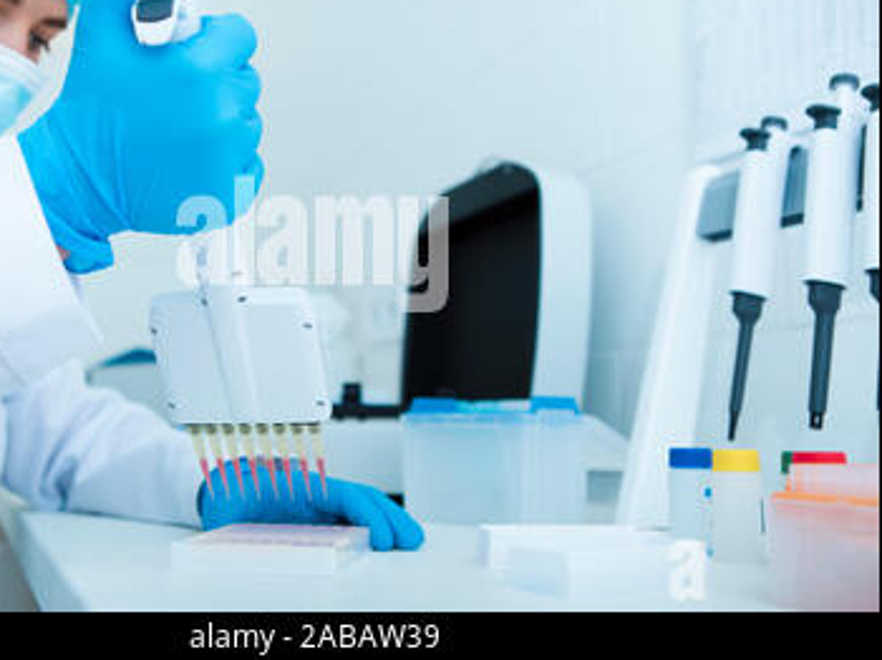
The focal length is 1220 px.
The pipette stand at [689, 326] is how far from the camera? Its depth is about 73.7cm.
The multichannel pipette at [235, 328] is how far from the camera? Its depth is about 59.0cm.
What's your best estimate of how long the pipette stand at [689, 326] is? About 25.2cm.
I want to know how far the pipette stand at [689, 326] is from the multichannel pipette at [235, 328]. Just about 30.2cm.
